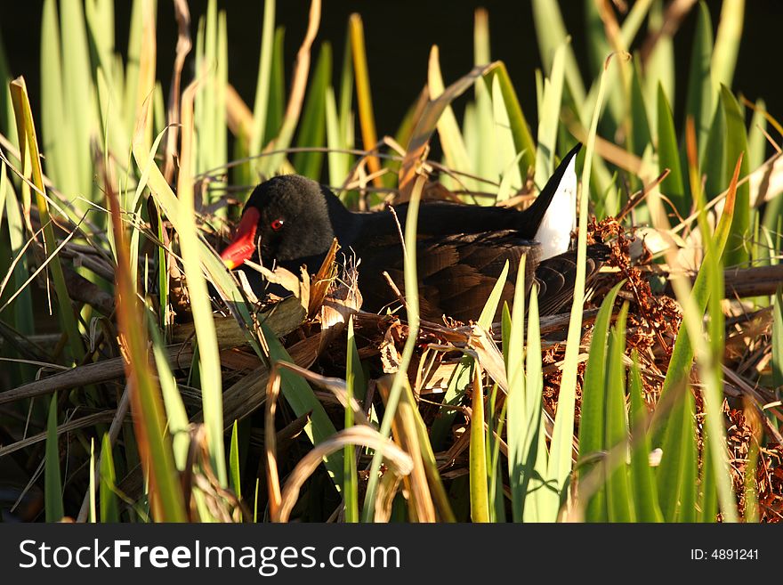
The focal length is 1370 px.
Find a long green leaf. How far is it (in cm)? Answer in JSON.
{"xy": [595, 402], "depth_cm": 81.1}
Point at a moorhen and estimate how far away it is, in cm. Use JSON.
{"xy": [439, 246], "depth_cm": 108.9}
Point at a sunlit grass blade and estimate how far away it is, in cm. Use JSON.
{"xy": [575, 332], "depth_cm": 81.8}
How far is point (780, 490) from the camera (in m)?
0.928
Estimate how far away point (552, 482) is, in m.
0.813
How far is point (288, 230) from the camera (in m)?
1.245
